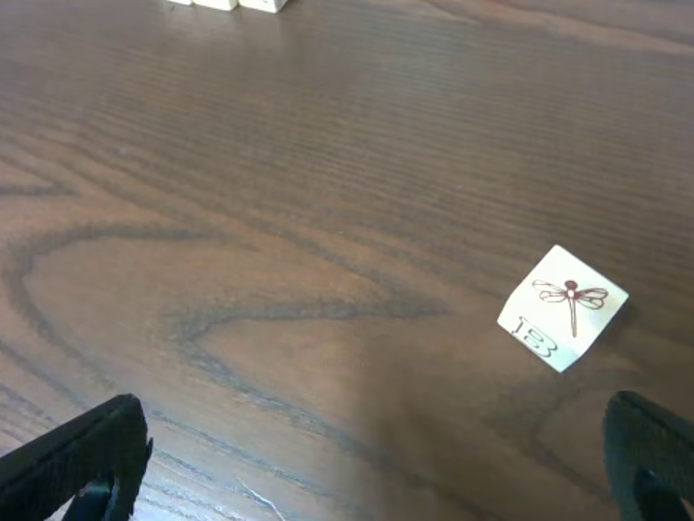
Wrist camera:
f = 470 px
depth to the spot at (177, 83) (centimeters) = 27.4
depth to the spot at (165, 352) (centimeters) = 19.9
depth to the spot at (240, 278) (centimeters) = 21.1
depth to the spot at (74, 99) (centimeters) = 27.7
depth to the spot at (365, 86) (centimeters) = 25.8
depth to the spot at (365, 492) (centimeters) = 16.6
